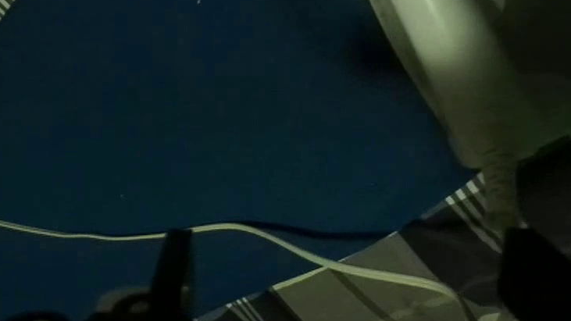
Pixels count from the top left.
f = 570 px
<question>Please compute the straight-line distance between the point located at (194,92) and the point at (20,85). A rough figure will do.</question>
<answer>20 cm</answer>
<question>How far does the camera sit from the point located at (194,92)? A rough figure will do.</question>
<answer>46 cm</answer>
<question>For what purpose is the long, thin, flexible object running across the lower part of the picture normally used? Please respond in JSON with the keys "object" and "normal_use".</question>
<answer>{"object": "cable", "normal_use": "carrying electrical power or signals to a device"}</answer>
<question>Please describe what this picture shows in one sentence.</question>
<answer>The picture shows a dimly lit dark blue surface crossed by a pale cable, with patterned grey fabric at the lower right and a partly visible whitish object at the upper right.</answer>
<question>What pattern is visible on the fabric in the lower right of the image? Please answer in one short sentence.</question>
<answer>The fabric has a checked pattern with light stripes.</answer>
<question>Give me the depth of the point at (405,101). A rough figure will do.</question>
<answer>41 cm</answer>
